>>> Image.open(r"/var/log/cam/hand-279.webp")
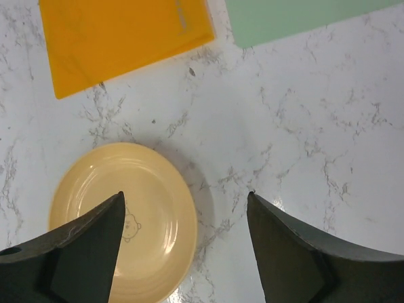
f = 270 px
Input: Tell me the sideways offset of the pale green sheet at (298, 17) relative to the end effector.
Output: 136 mm to the right
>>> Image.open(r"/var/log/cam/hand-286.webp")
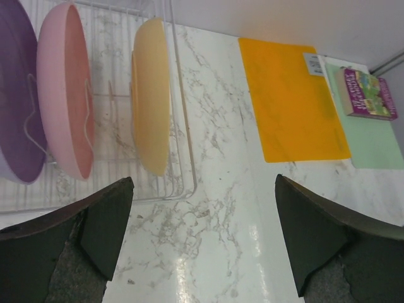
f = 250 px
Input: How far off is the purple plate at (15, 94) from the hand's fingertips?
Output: 251 mm
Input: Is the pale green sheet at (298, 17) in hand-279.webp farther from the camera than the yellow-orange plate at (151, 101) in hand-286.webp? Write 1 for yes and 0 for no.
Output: 1
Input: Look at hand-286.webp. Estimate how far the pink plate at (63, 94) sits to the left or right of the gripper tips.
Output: 115 mm to the left
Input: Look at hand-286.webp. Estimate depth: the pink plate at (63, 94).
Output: 201 mm
